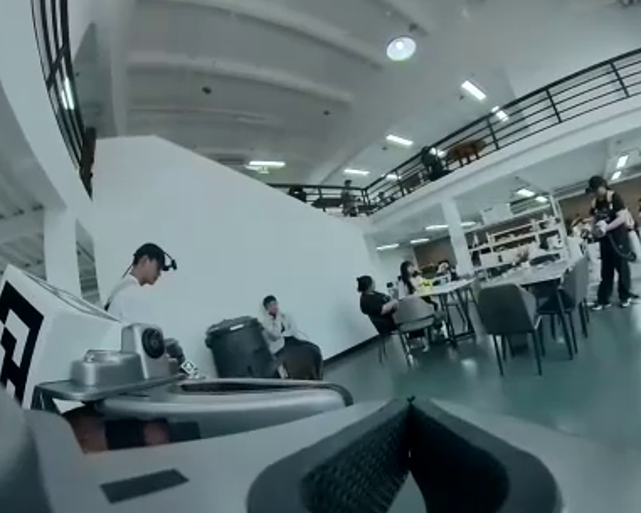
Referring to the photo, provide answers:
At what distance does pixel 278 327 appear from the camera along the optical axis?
3087 millimetres

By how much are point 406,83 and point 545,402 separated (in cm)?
687.5

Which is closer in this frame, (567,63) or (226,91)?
(567,63)

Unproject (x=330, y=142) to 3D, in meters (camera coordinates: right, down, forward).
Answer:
(0.173, -3.485, 7.657)

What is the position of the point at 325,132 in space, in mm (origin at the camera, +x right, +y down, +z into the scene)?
(-2, -3764, 7571)

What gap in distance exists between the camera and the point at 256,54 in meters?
4.83

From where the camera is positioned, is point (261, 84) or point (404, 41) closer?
point (404, 41)

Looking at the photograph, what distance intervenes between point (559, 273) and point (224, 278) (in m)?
3.46

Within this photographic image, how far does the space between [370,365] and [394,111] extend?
603.5 centimetres

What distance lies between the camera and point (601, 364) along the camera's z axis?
983mm

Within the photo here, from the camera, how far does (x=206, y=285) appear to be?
2.98 metres

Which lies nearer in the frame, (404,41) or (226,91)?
(404,41)

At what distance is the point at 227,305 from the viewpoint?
3.04 m

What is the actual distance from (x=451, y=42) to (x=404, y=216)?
4128 millimetres

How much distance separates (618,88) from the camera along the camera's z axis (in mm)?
1780

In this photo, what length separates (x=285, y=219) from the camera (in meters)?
3.91

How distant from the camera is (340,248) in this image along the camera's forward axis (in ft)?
14.34

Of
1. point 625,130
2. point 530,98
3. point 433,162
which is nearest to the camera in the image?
point 625,130

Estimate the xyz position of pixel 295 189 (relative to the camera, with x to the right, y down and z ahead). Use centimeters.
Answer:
(-61.3, -153.7, 602.3)

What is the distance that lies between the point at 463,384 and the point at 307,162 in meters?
8.30

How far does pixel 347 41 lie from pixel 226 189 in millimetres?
4012

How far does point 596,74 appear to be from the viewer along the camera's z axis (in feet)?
6.65

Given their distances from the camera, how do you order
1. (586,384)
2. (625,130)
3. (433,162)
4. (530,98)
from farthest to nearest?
(433,162), (530,98), (625,130), (586,384)
